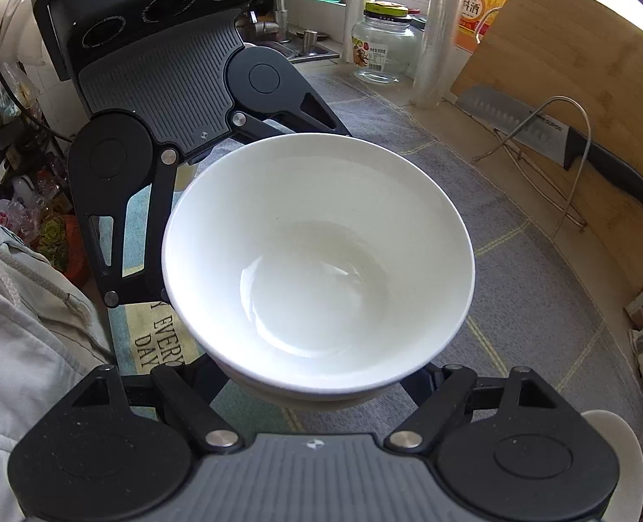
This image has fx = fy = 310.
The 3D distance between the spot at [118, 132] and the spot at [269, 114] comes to 74 mm.
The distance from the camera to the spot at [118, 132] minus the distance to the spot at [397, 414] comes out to -80 mm.
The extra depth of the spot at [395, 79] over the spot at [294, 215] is 339 mm.
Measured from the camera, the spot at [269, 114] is 143 mm away.
